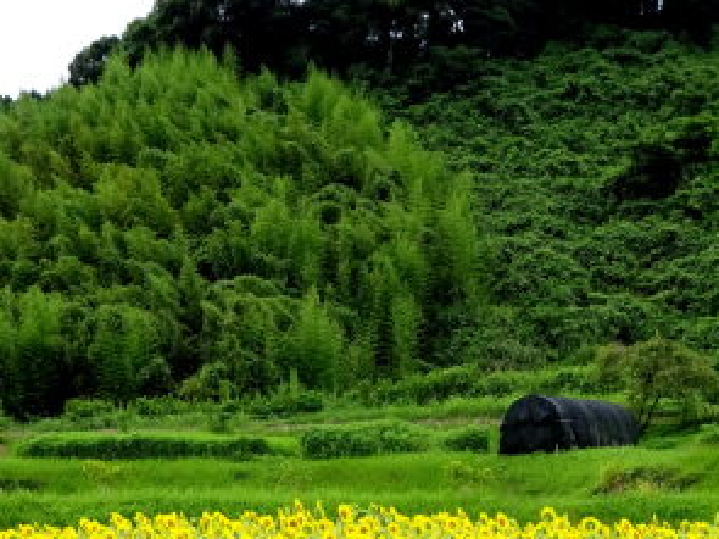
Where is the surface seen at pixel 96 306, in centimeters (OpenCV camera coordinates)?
(-698, 98, 3613)

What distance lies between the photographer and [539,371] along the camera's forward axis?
3288 cm

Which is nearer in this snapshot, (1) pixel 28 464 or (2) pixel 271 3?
(1) pixel 28 464

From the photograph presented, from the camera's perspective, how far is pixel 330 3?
182 feet

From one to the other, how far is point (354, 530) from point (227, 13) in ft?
158

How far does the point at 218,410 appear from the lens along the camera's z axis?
3071 cm

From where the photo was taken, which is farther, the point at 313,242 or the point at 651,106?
the point at 651,106

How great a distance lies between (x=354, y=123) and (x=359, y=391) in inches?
663

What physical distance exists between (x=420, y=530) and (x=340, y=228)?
29024 mm

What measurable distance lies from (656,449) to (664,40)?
1560 inches

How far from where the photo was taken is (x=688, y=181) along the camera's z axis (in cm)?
4530

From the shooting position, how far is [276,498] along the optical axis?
648 inches

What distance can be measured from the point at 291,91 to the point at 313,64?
209 centimetres

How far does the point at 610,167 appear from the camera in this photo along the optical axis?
4817 cm

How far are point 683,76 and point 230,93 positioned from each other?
59.4ft

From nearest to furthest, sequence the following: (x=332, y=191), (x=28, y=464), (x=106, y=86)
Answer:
(x=28, y=464) < (x=332, y=191) < (x=106, y=86)

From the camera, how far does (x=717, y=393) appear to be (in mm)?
25462

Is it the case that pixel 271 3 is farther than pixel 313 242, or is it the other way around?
pixel 271 3

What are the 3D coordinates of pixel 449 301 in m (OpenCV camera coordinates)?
(2.62, 0.92, 38.92)

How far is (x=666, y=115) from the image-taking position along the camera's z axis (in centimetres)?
5122

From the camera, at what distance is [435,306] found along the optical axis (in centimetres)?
3844

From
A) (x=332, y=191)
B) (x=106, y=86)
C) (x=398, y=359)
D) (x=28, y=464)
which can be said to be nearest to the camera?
(x=28, y=464)

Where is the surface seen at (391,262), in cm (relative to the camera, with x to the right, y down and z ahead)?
(90, -20, 3772)
